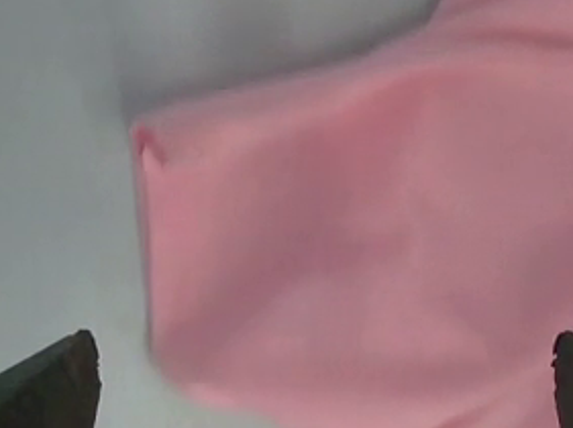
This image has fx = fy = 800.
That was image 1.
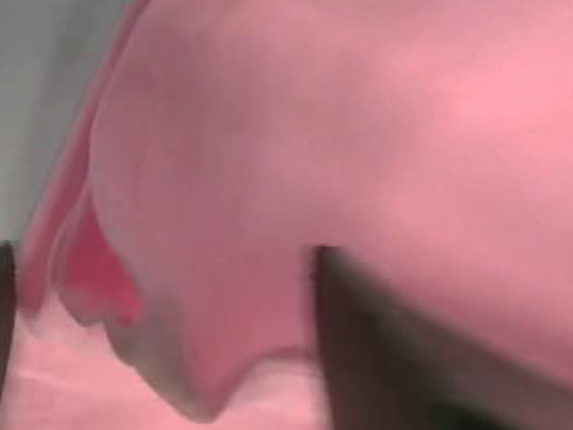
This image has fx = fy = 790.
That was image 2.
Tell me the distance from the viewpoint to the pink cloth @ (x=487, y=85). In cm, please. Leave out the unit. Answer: 17.8
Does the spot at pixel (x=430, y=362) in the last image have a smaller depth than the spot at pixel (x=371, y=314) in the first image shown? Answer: yes
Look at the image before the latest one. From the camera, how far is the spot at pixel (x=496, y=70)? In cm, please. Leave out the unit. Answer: 28.3
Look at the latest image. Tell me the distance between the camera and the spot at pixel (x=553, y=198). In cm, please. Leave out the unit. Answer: 19.5
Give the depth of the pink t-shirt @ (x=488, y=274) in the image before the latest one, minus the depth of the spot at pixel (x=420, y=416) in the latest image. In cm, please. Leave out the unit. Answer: 17.5
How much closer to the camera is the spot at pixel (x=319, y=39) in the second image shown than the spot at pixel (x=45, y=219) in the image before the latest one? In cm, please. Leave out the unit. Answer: 9.4
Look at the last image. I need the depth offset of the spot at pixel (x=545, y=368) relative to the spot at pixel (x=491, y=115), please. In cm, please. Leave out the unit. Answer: -8.8
